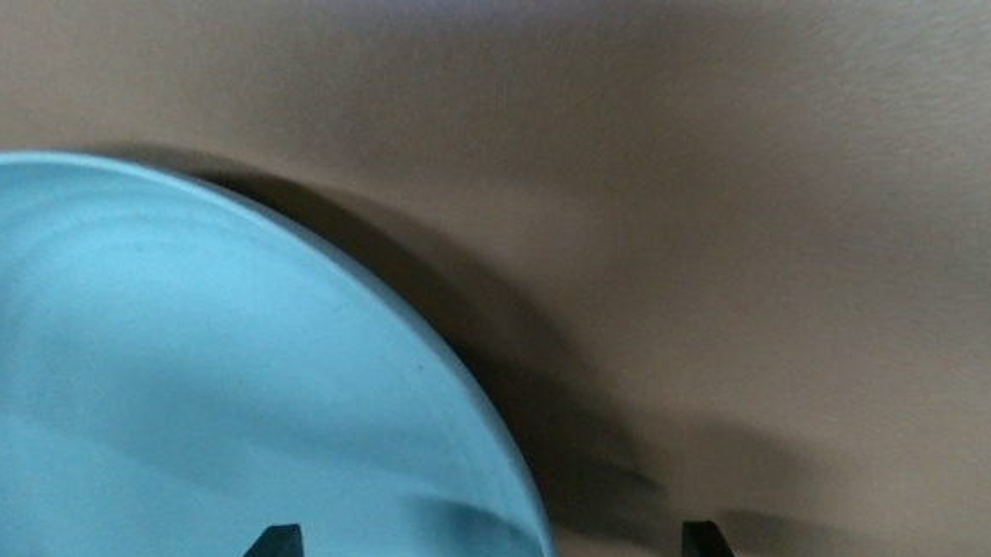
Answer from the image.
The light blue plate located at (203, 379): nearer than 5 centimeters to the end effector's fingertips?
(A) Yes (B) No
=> (B)
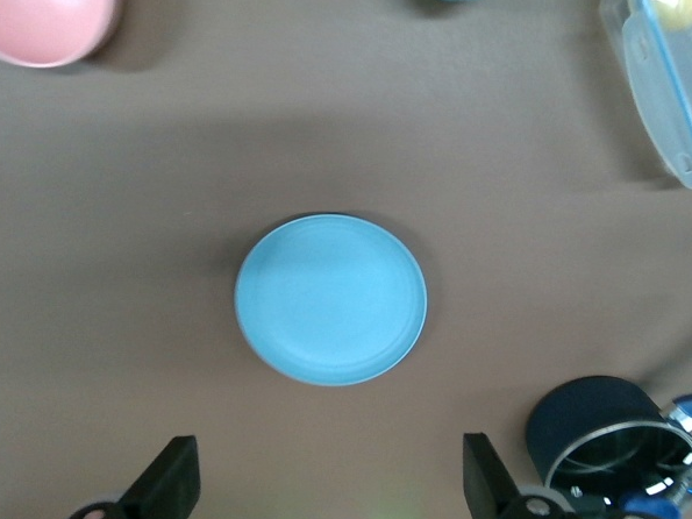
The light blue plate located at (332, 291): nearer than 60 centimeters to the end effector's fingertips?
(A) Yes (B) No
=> (A)
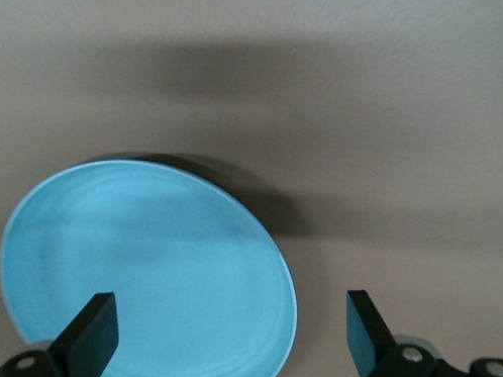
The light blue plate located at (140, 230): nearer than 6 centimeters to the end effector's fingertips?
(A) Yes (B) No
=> (B)
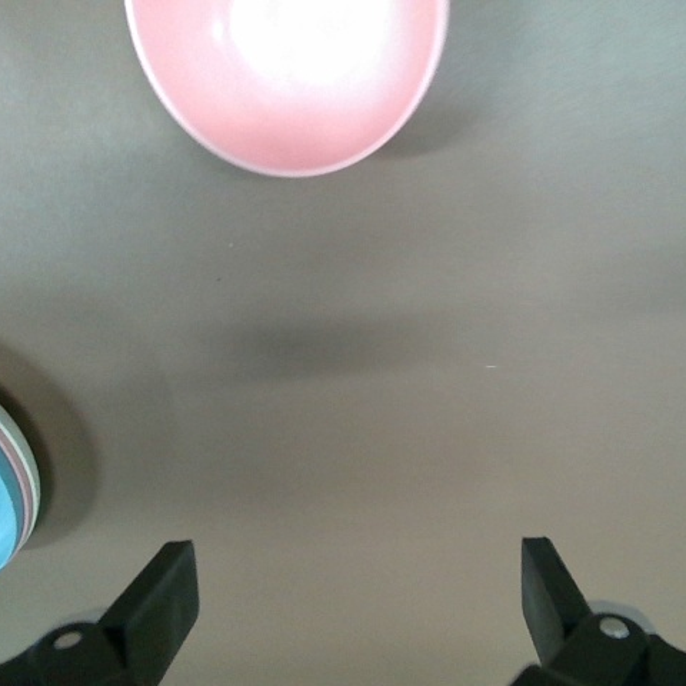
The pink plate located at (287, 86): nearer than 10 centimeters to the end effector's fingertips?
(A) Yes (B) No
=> (B)
